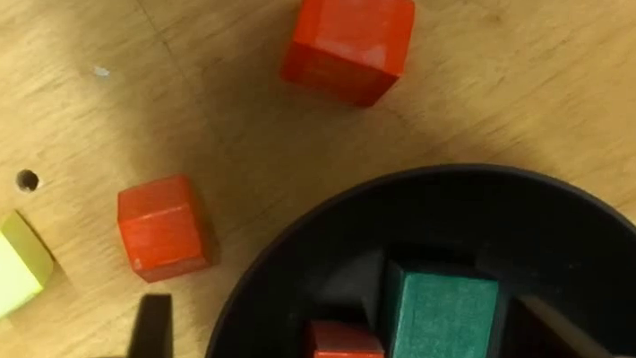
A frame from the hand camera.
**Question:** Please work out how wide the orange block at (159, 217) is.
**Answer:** Roughly 3.0 centimetres.

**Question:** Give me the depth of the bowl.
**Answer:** Roughly 24.7 centimetres.

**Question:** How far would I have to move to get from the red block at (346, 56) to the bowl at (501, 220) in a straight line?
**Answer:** Roughly 8.5 centimetres.

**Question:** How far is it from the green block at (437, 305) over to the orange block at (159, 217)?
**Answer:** Roughly 10.9 centimetres.

